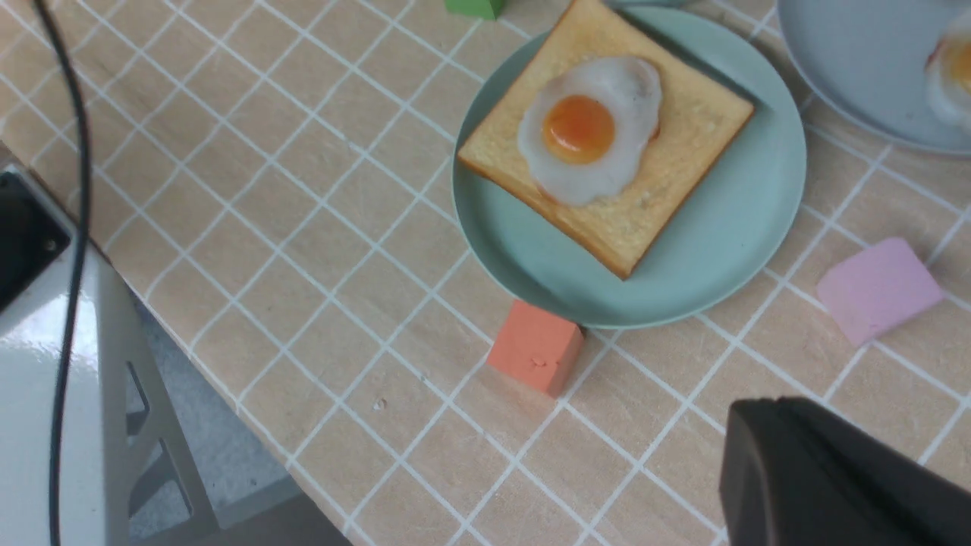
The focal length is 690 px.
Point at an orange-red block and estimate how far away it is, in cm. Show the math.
Pixel: (537, 343)
Edge pixels: (521, 381), (552, 314)
Span in the image = √((552 - 521)² + (381 - 314)²) = 74 px
True span ≈ 3.6 cm
Depth = focal length × true span / span in the image = 690 × 3.6 / 74 = 33.6 cm
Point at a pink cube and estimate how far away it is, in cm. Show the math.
Pixel: (878, 289)
Edge pixels: (857, 254), (897, 325)
Span in the image = √((897 - 857)² + (325 - 254)²) = 81 px
True span ≈ 3.6 cm
Depth = focal length × true span / span in the image = 690 × 3.6 / 81 = 30.7 cm
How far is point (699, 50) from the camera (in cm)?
39.0
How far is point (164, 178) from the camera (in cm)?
45.3
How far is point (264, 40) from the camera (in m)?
0.467
